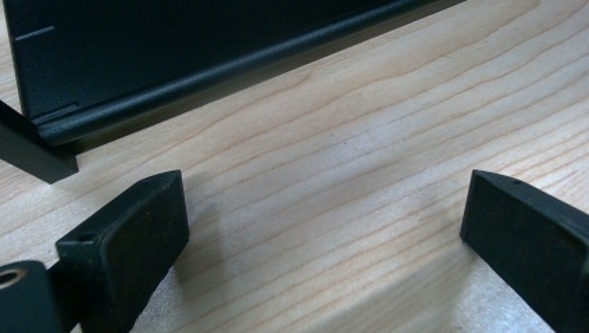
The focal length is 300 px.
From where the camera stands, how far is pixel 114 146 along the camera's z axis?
0.107 metres

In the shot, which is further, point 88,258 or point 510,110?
point 510,110

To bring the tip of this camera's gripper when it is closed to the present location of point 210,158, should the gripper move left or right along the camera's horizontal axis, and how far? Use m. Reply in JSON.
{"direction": "left", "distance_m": 0.039}

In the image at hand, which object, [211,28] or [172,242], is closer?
[172,242]

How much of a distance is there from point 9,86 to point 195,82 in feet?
0.261

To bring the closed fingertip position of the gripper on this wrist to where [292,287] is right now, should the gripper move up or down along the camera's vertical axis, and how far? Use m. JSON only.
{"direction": "down", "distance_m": 0.028}

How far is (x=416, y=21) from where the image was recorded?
13.7 centimetres

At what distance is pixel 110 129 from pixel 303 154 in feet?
0.219

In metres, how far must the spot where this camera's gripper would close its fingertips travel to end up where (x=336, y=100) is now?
0.034

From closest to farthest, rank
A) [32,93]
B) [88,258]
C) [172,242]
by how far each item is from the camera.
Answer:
1. [88,258]
2. [172,242]
3. [32,93]

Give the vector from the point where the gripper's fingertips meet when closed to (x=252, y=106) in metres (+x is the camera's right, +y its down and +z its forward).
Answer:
(-0.026, -0.031, 0.003)

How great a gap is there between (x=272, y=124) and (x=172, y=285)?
6.3cm

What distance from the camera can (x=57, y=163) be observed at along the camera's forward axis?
94 millimetres

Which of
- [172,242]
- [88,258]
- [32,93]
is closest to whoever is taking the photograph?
[88,258]

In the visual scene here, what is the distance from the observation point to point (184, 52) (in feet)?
0.354

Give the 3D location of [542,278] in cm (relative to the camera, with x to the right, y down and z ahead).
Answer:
(5.2, 2.3, 6.3)

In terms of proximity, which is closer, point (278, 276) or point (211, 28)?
point (278, 276)

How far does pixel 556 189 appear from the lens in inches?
4.03

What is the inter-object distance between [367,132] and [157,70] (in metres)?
0.078

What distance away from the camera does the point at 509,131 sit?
11.3 centimetres

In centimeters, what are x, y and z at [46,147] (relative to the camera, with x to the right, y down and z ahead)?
(-7.3, -0.6, 8.8)

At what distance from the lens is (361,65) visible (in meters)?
0.126

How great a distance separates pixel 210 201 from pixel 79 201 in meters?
0.042

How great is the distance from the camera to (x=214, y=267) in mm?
90

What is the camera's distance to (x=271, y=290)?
88mm

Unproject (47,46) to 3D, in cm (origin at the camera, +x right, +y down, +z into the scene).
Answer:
(-9.0, -4.4, 10.9)
